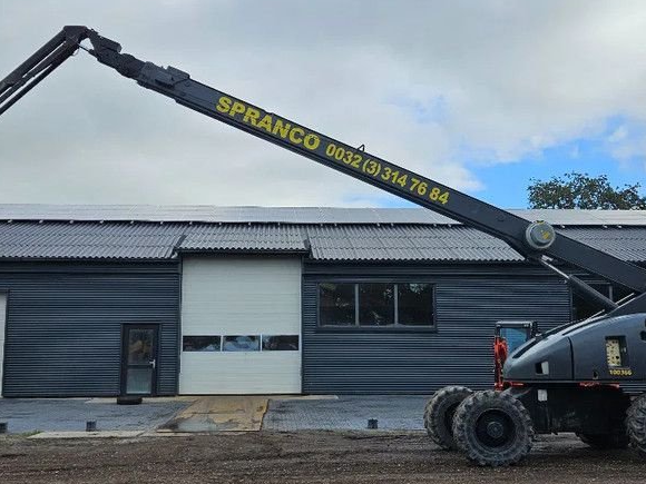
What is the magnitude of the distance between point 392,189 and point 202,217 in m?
13.8

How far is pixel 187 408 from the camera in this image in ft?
57.9

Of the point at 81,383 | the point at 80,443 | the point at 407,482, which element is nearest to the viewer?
the point at 407,482

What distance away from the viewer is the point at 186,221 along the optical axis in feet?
78.5

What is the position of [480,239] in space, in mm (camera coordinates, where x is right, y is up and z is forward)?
(4540, 66, 22837)

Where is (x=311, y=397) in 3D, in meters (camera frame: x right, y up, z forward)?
(-0.30, -3.93, 19.97)

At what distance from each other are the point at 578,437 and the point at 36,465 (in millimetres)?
8232

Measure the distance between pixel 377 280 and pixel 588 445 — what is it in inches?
370

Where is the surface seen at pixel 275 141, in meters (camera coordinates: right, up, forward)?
(-0.67, 1.41, 11.09)

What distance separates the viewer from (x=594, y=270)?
1155cm

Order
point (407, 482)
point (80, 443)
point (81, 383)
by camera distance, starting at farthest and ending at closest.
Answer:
1. point (81, 383)
2. point (80, 443)
3. point (407, 482)

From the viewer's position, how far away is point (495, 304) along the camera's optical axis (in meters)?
21.2

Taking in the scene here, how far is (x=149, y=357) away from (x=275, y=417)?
19.4 feet

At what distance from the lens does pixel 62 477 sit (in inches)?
384

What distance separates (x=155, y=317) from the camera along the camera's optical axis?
20623 mm

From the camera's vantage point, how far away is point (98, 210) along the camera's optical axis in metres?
25.2

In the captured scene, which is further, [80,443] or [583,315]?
[583,315]

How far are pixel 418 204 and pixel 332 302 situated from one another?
9762 millimetres

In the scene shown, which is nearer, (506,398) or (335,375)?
(506,398)

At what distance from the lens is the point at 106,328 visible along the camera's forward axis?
20.5 m

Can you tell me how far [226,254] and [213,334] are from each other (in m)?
2.13

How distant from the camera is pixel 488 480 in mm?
9450

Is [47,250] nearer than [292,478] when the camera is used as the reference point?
No
